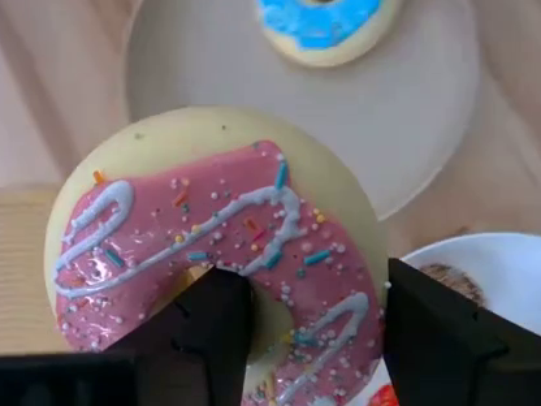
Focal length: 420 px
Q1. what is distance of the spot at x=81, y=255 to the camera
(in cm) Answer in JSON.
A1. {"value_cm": 8.7}

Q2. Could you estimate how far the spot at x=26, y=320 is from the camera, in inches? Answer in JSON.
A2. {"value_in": 11.0}

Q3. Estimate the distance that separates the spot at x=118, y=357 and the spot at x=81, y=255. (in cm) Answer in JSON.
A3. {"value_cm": 5.7}

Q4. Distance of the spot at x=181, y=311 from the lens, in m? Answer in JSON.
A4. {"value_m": 0.071}

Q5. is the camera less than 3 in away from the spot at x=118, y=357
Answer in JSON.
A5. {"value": true}

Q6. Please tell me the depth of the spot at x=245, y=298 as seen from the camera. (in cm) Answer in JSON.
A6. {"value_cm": 8.4}

